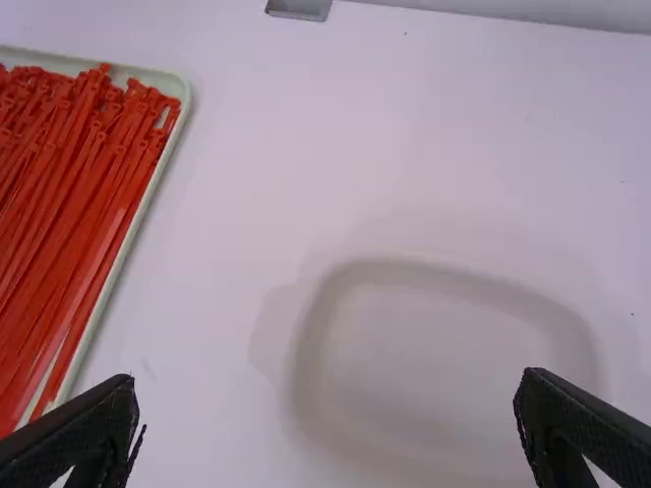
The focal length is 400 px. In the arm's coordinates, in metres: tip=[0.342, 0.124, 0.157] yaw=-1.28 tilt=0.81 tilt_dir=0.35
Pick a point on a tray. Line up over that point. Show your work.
Tray: pixel (173, 85)
Where the gripper would land: (351, 396)
Offset right in the image ≈ -0.157 m
Offset up in the image ≈ 0.274 m
Image right, in the arm's axes = (cos(yaw), sin(yaw)) = (cos(-1.28), sin(-1.28)) = (0.287, -0.958)
Image up, in the arm's axes = (-sin(yaw), cos(yaw)) = (0.958, 0.287)
Move = offset right × image right + offset up × image up = -0.157 × (0.287, -0.958) + 0.274 × (0.958, 0.287) = (0.217, 0.229) m
New position = tip + move = (0.342, 0.124) + (0.217, 0.229) = (0.559, 0.353) m
Length of the move = √(0.217² + 0.229²) = 0.315 m
Lined up to begin with (within 0.02 m)? 0.315 ≥ 0.02, so no
